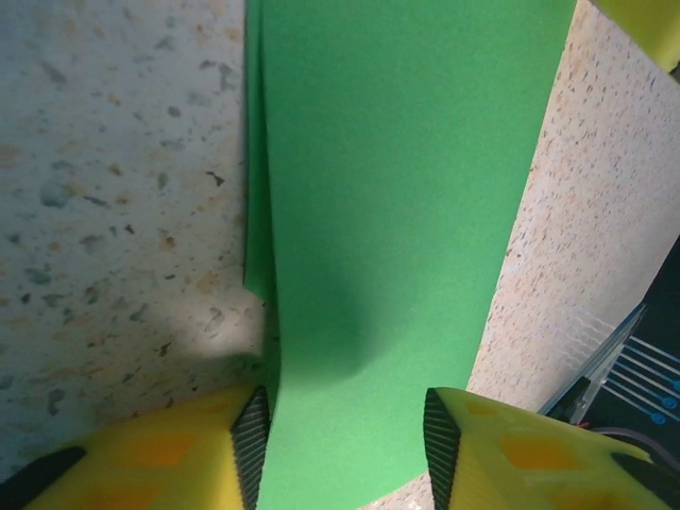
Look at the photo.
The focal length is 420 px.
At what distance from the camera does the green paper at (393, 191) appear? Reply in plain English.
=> The green paper at (393, 191) appears at a camera distance of 95 millimeters.
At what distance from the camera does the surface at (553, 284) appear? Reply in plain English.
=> The surface at (553, 284) appears at a camera distance of 224 millimeters.
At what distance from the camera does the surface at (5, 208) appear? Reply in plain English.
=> The surface at (5, 208) appears at a camera distance of 49 millimeters.
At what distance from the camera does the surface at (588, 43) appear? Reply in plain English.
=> The surface at (588, 43) appears at a camera distance of 128 millimeters.
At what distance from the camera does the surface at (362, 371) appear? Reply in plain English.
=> The surface at (362, 371) appears at a camera distance of 121 millimeters.
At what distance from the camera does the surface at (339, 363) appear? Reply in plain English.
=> The surface at (339, 363) appears at a camera distance of 112 millimeters.
